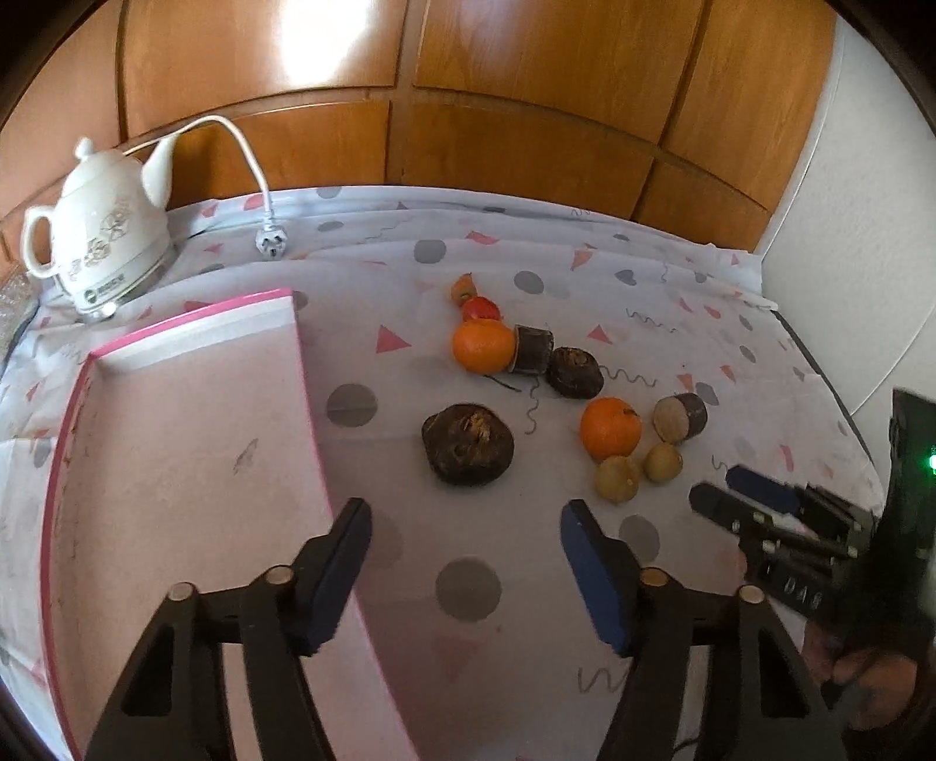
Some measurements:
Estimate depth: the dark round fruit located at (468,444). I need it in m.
0.177 m
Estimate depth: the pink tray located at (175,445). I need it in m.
0.163 m
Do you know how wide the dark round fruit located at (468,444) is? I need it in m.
0.046 m
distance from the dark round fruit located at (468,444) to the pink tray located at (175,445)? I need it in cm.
17.5 cm
